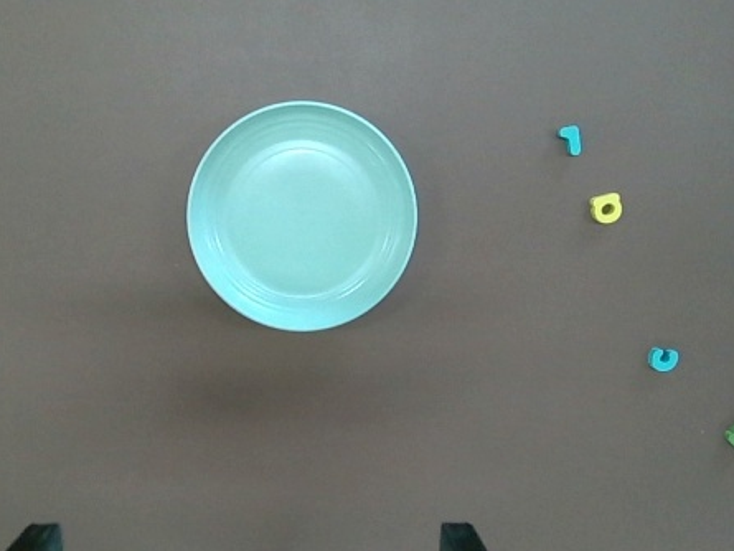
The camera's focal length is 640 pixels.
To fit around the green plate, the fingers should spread 20 cm.
